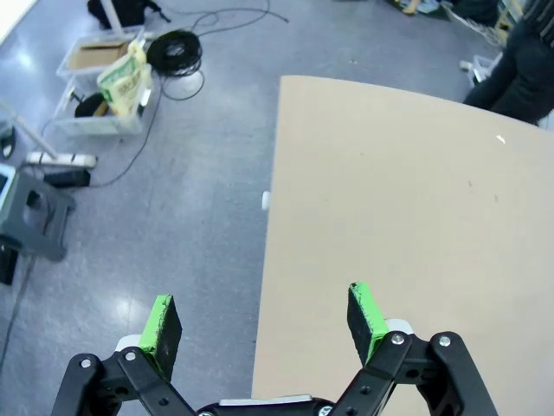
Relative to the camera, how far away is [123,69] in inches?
49.66

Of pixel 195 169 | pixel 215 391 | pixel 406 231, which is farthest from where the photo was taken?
pixel 195 169

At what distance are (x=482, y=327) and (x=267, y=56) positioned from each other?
1.82 meters

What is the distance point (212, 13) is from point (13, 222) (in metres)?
1.86

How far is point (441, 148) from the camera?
1.538ft

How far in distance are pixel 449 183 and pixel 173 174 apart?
1.31 meters

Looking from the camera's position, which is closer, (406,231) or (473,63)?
(406,231)

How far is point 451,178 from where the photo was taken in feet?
1.48

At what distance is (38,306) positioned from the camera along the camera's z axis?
127.5cm

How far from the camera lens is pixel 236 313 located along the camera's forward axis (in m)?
1.28

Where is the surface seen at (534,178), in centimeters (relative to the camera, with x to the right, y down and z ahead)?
(48.3, -8.7, 46.0)

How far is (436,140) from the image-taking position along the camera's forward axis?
0.47 meters

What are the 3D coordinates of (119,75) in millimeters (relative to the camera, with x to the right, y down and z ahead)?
(-798, -720, 1258)

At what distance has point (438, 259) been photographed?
410 millimetres

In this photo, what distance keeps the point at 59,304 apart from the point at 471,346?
1.71 meters

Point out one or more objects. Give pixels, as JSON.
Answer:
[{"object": "grey step stool", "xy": [31, 221]}]

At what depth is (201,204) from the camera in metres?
1.42
